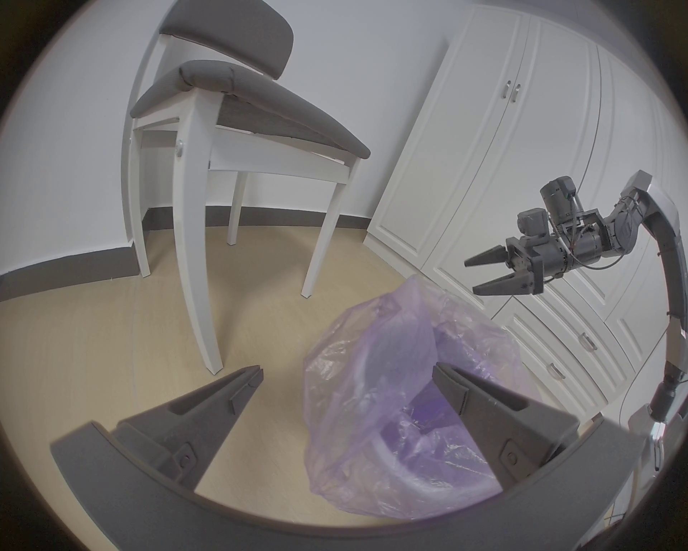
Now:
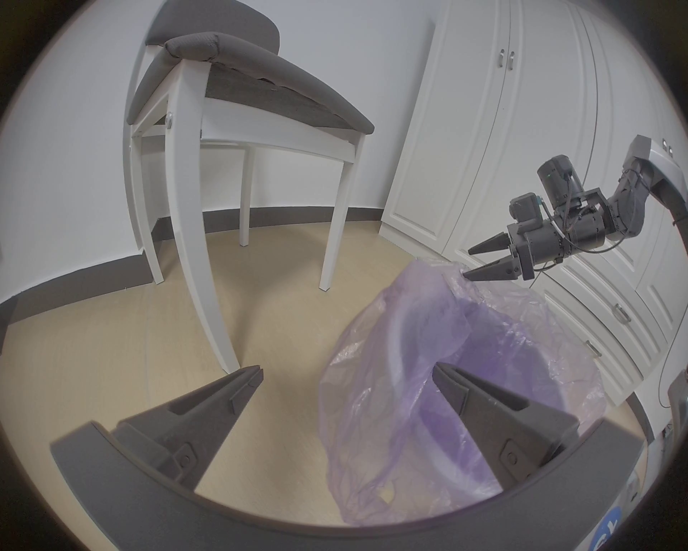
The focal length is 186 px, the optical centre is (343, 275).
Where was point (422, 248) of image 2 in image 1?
[403, 262]
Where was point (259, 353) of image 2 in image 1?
[241, 354]
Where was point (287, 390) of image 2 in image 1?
[266, 390]
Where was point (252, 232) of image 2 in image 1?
[240, 230]
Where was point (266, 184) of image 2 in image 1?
[260, 185]
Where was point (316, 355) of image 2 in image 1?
[294, 359]
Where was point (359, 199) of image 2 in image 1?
[348, 208]
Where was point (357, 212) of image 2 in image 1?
[344, 220]
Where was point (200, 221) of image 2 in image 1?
[202, 241]
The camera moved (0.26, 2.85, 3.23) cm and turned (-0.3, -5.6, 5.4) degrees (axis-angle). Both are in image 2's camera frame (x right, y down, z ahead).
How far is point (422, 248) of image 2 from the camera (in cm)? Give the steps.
Same point in image 1: (403, 262)
Lens distortion: small
With the camera's turn undone = (403, 262) rotated by (0.3, 5.6, -5.4) degrees = (422, 254)
Shift in y = 254 - 248 = 6 px, too small to triangulate
Depth: about 88.7 cm
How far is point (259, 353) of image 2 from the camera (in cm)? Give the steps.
Same point in image 1: (241, 354)
Lens distortion: too large to triangulate
Depth: about 33.9 cm
